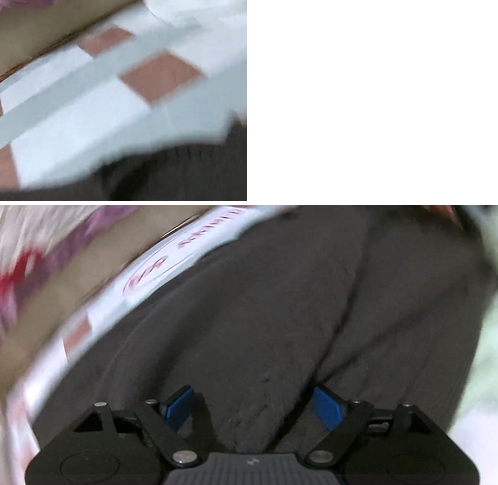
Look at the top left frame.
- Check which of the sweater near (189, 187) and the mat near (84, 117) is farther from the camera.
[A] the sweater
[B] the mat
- B
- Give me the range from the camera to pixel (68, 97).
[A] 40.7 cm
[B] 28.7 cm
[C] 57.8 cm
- B
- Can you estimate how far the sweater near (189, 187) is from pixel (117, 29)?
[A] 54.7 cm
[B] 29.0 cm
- B
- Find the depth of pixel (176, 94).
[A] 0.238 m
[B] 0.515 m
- A
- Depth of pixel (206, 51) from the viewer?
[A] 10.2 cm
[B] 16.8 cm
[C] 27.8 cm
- C
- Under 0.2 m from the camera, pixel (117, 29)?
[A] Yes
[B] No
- B
